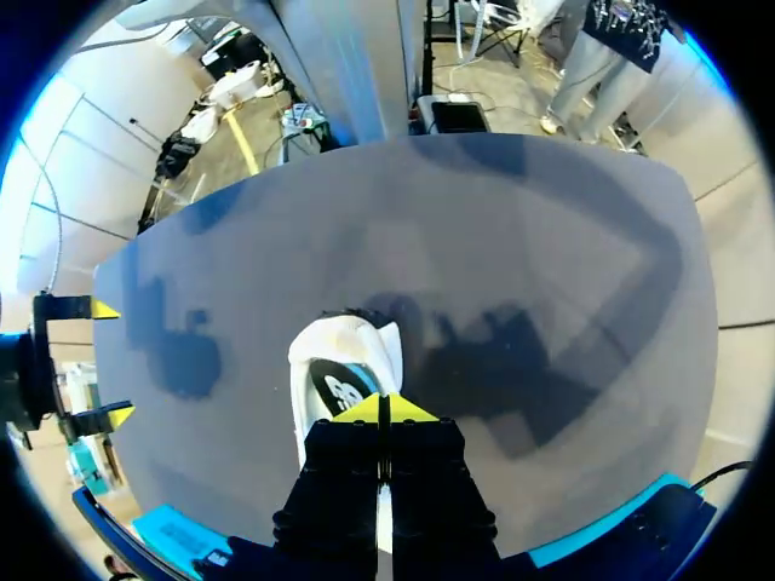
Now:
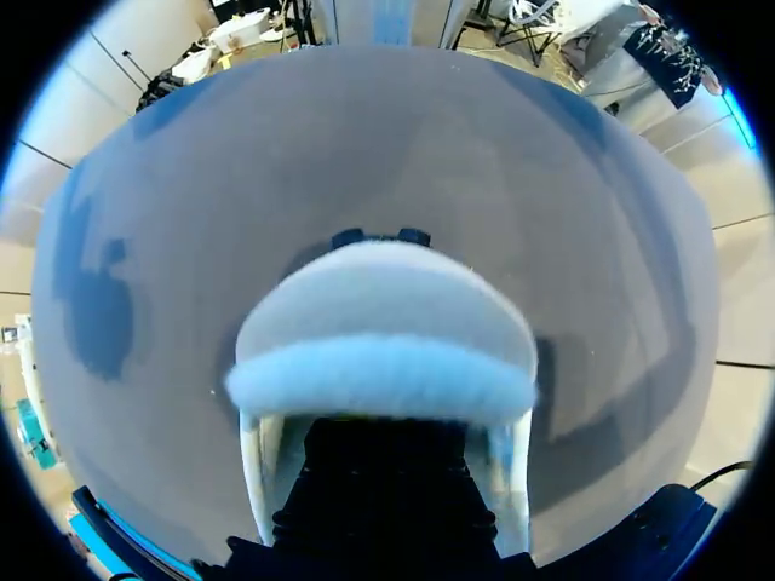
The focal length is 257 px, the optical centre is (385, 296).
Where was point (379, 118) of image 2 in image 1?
[346, 221]
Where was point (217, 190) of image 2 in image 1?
[264, 277]
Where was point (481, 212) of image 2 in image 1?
[408, 271]
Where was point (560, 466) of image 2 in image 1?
[502, 430]
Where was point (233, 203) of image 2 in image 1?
[276, 285]
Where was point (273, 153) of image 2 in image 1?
[292, 253]
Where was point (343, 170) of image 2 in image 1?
[331, 260]
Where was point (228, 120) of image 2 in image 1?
[258, 228]
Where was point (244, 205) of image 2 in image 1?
[282, 285]
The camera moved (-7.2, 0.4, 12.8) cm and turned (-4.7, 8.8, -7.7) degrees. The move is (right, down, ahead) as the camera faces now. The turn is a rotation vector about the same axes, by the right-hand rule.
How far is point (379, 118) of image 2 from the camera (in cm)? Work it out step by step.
In image 1: (346, 221)
Lens distortion: too large to triangulate
Depth by eye ≈ 14.7 cm
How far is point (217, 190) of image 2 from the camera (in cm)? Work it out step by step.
In image 1: (264, 277)
Lens distortion: too large to triangulate
Depth by eye ≈ 14.0 cm
